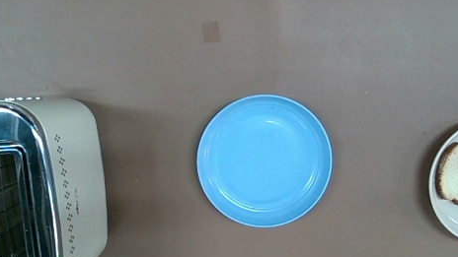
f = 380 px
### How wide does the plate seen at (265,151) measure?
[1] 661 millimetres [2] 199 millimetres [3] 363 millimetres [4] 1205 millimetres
2

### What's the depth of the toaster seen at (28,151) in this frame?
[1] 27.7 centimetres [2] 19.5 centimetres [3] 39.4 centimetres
3

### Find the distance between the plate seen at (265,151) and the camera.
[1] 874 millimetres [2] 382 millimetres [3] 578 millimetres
3

